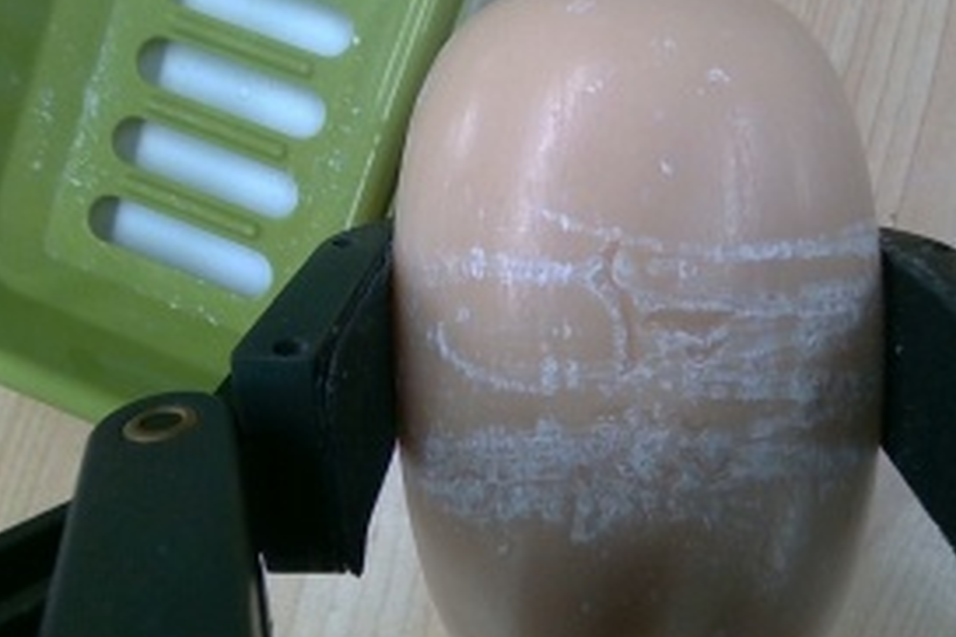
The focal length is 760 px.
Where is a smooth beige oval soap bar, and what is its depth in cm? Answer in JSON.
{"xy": [639, 236], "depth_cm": 6.8}
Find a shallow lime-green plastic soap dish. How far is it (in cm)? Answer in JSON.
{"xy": [194, 1], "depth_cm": 15.6}
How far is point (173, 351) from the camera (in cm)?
15.1
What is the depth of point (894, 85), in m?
0.15
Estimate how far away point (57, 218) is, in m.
0.16
